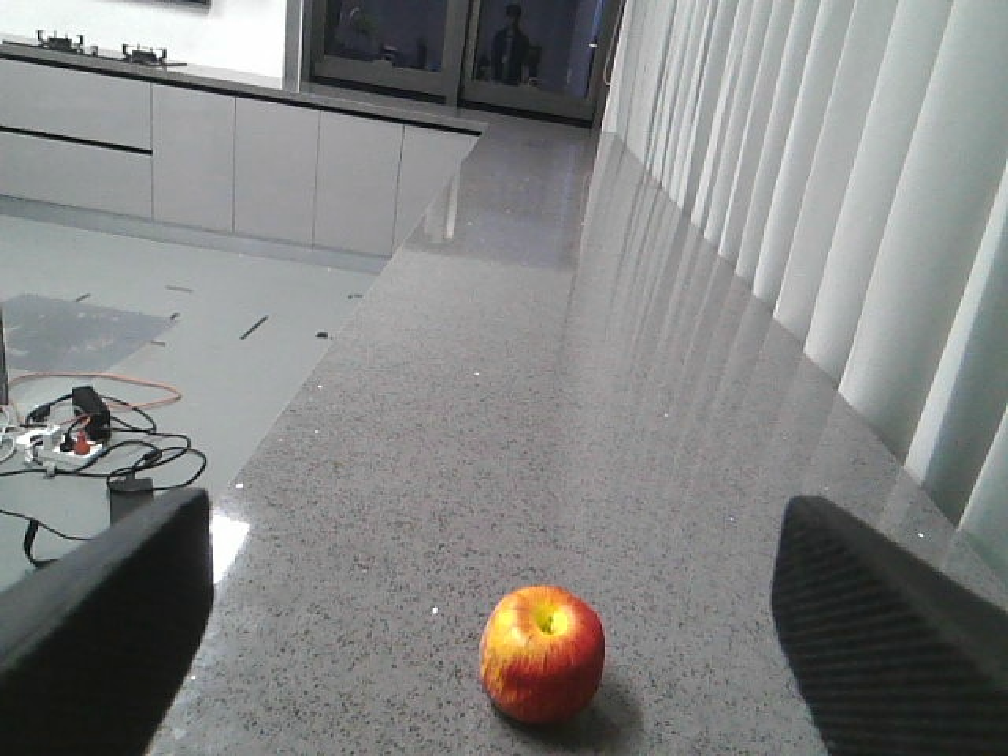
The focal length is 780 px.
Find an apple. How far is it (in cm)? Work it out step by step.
Pixel: (544, 652)
Endpoints: (481, 655), (604, 655)
Size in the image = 604 − 481 = 123 px
Real size ≈ 6.9 cm
Depth = focal length × real size / size in the image = 780 × 6.9 / 123 = 43.8 cm
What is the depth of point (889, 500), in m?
0.782
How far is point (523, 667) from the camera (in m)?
0.426
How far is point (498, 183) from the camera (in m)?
2.163
